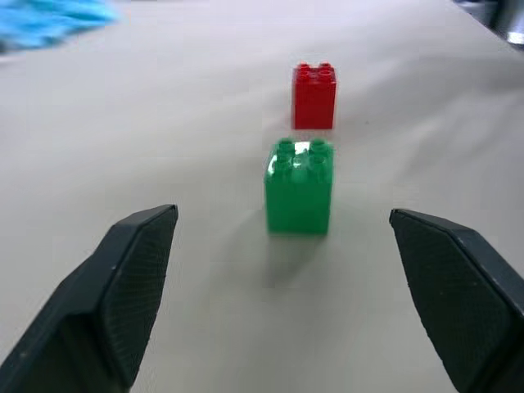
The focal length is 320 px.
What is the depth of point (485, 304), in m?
0.06
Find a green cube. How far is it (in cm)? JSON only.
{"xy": [300, 187], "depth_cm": 16.0}
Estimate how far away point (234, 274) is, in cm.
15.5
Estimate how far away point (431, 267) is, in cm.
7.9
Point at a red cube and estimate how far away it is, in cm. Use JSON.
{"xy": [315, 97], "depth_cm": 24.7}
